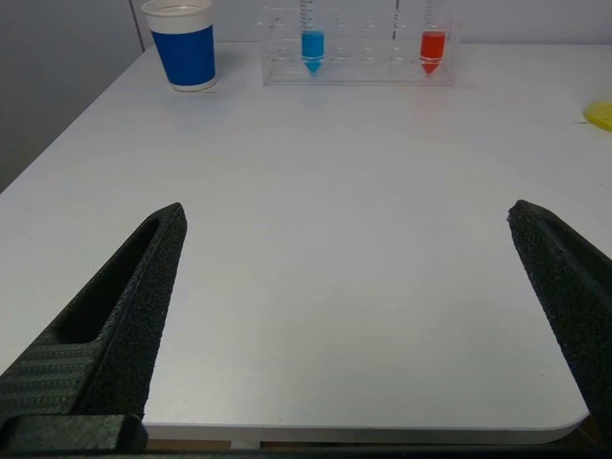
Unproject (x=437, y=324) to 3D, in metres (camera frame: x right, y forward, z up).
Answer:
(0.080, 0.248, -0.058)

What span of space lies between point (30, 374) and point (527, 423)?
219 millimetres

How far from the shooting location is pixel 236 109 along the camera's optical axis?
0.472 m

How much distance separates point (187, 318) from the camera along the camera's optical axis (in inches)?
10.18

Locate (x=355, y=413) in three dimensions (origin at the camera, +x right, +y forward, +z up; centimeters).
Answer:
(2.6, 21.1, -9.4)

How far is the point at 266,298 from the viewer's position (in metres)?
0.268

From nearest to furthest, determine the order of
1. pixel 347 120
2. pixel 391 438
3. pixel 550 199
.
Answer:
pixel 391 438 → pixel 550 199 → pixel 347 120

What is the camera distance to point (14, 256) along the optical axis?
305 mm

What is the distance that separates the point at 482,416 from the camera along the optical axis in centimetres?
20.6

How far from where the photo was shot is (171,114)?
0.465m

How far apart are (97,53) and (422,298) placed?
2.333ft

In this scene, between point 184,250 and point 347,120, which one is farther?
point 347,120

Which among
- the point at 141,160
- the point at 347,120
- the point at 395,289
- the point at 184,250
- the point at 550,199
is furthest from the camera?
the point at 347,120

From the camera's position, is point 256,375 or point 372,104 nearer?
point 256,375

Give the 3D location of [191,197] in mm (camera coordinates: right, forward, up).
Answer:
(-96, 350, 27)

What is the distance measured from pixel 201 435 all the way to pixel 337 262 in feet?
0.444

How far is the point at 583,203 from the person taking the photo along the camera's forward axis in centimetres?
32.8

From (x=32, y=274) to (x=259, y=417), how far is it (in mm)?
197

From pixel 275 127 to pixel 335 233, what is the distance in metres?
0.176

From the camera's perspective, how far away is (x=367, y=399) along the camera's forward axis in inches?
8.50

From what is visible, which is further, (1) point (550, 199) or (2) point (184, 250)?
(1) point (550, 199)

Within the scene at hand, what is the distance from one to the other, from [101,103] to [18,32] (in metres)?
0.367

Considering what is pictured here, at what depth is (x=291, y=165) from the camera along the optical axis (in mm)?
382
